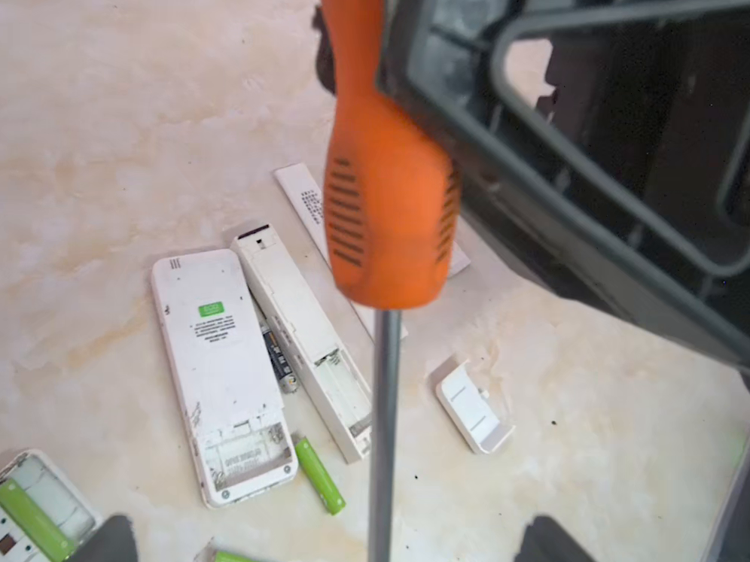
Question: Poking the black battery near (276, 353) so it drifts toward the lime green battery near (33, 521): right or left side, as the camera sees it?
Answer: Right.

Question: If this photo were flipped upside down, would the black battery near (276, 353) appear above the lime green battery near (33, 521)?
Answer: No.

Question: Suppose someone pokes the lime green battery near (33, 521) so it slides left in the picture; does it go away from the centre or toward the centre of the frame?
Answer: Away from the centre.

